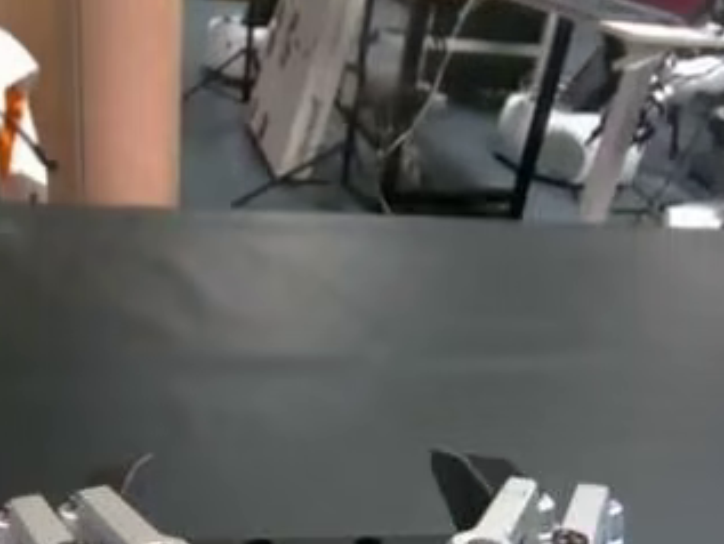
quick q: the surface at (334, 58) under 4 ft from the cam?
no
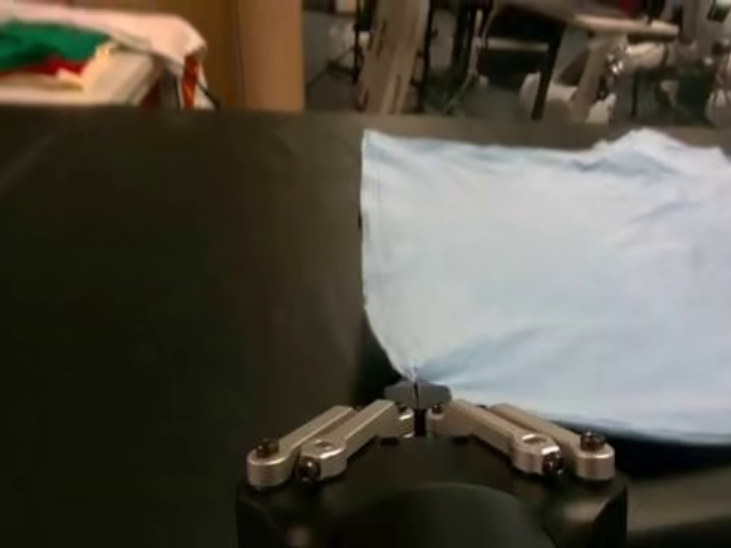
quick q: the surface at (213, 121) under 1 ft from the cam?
no
